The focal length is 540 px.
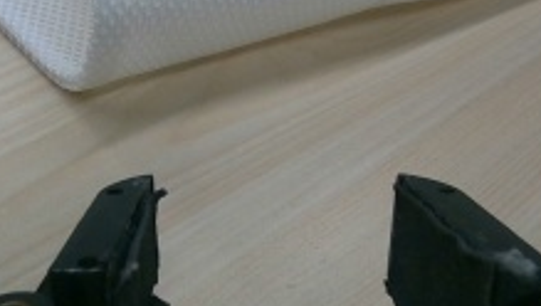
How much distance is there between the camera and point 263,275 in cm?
17.1

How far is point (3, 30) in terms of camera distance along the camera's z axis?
8.88 inches

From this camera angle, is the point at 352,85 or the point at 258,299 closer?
the point at 258,299

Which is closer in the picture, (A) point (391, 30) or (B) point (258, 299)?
(B) point (258, 299)

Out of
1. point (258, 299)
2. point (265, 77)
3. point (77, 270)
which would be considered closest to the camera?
point (77, 270)

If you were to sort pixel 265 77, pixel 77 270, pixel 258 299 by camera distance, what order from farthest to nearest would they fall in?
1. pixel 265 77
2. pixel 258 299
3. pixel 77 270

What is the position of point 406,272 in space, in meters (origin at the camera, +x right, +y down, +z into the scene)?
(0.024, 0.021, 0.095)

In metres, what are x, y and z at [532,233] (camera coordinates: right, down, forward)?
(0.093, 0.029, 0.196)

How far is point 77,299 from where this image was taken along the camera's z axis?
70mm

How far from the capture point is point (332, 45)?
0.809 feet

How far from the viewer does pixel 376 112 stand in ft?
0.73

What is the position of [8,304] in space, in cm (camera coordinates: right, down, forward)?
(-3.5, 2.0, 6.8)

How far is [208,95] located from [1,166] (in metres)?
0.08

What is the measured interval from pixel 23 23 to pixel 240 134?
108mm

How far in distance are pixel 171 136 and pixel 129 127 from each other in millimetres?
17

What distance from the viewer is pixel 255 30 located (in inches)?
9.19

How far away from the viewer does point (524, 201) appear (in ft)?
0.67

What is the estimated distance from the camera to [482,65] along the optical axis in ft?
0.83

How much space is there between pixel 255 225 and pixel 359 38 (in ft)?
0.38

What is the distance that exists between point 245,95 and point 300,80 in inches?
1.00

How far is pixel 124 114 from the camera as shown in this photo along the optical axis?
0.672 ft

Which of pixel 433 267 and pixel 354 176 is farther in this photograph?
pixel 354 176
